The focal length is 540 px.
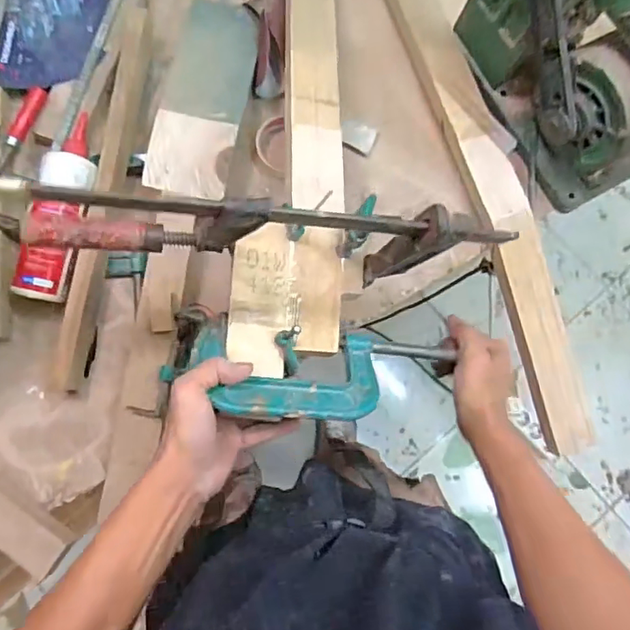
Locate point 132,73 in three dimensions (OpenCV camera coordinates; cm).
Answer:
(-23.9, -31.6, 67.5)

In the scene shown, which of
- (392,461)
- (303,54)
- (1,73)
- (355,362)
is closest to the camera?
(355,362)

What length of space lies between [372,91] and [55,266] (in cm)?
48.4

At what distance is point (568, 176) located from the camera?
0.71 meters

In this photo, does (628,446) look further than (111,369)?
Yes

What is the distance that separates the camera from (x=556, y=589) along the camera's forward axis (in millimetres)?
429

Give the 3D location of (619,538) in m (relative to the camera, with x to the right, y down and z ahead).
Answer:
(0.733, 0.540, 1.366)

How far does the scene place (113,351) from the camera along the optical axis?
0.67 m

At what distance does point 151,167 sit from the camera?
652 millimetres

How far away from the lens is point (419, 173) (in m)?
0.73

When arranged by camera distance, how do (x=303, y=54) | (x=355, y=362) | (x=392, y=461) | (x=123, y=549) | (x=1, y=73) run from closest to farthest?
(x=123, y=549) → (x=355, y=362) → (x=303, y=54) → (x=1, y=73) → (x=392, y=461)

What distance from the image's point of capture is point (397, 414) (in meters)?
1.36

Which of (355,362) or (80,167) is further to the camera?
(80,167)

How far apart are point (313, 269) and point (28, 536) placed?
1.506ft

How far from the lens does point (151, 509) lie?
39.5 centimetres

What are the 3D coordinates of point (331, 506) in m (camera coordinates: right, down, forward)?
(0.014, 0.172, 0.490)

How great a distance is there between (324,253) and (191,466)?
23.4 cm

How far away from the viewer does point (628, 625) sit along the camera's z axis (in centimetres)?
39.6

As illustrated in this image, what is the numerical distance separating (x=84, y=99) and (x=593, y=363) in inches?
51.78

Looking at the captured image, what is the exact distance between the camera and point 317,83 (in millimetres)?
609

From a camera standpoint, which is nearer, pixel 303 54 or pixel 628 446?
pixel 303 54

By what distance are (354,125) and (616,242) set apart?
103.4 cm

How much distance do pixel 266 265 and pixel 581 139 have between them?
1.351ft
